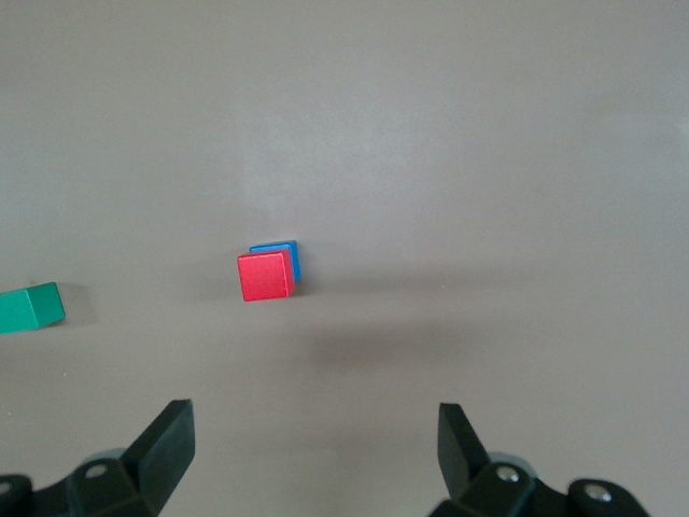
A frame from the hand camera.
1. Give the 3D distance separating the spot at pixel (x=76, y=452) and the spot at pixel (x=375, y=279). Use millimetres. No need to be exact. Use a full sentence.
The spot at pixel (x=375, y=279) lies at a distance from the spot at pixel (x=76, y=452) of about 477 millimeters.
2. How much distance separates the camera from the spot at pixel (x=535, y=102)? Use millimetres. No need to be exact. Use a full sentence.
The photo places the spot at pixel (x=535, y=102) at a depth of 504 millimeters.
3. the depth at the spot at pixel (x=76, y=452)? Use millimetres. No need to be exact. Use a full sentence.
The spot at pixel (x=76, y=452) appears at a camera distance of 571 millimeters.
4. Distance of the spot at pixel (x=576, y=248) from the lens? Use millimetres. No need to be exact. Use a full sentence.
The estimated depth of the spot at pixel (x=576, y=248) from the camera is 525 millimeters.
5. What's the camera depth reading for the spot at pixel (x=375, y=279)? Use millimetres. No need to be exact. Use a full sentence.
Seen from the camera, the spot at pixel (x=375, y=279) lies at a depth of 534 millimeters.
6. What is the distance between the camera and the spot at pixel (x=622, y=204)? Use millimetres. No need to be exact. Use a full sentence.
The distance from the camera to the spot at pixel (x=622, y=204) is 517 millimeters.
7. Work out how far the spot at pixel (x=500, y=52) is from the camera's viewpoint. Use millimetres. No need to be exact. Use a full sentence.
The camera sees the spot at pixel (x=500, y=52) at a depth of 497 millimeters.
